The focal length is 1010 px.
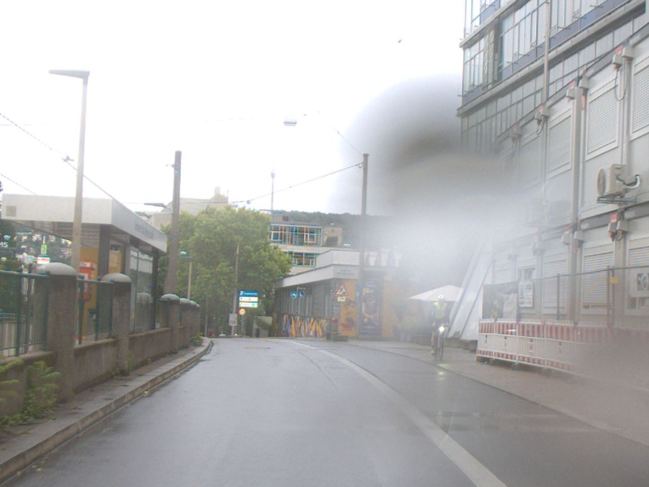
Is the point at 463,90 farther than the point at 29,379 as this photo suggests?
Yes

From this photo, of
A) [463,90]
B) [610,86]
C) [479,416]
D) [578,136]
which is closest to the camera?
[479,416]

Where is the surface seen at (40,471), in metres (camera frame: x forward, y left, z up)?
(8.49, 2.39, -1.83)

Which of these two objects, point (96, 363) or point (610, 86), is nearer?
point (96, 363)

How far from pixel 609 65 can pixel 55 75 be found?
983 centimetres

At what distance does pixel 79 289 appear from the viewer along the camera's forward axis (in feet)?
44.7

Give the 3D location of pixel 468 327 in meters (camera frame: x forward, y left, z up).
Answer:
(45.47, -6.52, -3.63)

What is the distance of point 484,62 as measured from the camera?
49.8m

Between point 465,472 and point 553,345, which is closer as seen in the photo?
point 465,472

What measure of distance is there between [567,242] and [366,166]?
44.1m

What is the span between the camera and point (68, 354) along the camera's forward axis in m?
12.3

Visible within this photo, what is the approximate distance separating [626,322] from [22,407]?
32.0ft

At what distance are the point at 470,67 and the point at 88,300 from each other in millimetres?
41137

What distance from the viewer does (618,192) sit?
17.1 meters

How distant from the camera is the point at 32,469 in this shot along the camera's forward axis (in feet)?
28.0

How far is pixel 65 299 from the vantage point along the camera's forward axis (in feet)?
40.5

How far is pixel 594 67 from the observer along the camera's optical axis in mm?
19278

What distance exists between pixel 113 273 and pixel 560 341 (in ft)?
30.2

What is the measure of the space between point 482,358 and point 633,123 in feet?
31.7

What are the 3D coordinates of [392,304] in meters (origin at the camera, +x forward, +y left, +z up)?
(66.66, -4.50, -3.91)

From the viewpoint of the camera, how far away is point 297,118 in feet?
144

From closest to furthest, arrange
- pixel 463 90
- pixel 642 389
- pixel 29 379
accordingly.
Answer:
pixel 29 379 → pixel 642 389 → pixel 463 90

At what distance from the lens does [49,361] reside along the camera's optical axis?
37.5 feet
